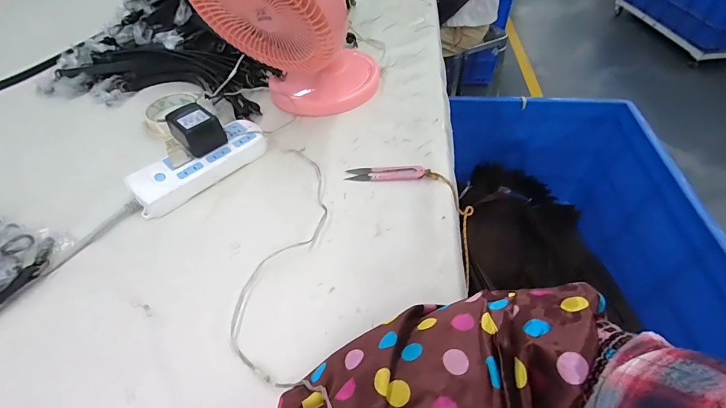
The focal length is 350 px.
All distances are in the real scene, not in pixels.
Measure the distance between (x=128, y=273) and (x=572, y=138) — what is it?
1.208 meters

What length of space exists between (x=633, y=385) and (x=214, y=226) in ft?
1.379

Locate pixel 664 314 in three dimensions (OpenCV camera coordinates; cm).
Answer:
(71.2, 26.2, 83.4)

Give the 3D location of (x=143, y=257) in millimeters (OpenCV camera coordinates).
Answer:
(-252, 61, 405)

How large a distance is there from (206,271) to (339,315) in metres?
0.163

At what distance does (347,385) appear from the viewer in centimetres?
24.6

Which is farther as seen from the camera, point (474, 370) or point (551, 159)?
point (551, 159)

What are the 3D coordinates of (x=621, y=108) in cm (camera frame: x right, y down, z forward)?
(73.6, -27.2, 100.3)

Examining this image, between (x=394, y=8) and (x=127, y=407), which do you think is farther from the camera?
(x=394, y=8)

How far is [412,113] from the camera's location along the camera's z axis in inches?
21.57

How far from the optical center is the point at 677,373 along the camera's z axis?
7.14 inches

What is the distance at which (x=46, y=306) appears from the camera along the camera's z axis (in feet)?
1.183

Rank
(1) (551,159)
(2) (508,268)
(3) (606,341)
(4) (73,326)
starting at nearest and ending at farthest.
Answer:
(3) (606,341), (4) (73,326), (2) (508,268), (1) (551,159)

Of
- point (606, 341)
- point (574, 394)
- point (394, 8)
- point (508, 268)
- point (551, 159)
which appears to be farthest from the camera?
point (551, 159)

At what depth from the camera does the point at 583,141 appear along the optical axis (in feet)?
3.628

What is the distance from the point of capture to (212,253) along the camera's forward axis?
1.346ft

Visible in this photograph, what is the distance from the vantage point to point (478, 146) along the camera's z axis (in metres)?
1.238

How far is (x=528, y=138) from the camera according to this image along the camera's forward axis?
1.173 metres

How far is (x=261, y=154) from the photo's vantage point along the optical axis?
1.679 ft

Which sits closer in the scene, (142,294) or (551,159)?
(142,294)

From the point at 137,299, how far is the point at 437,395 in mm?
313

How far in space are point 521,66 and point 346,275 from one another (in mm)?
2280

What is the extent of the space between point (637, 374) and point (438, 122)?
39.9cm
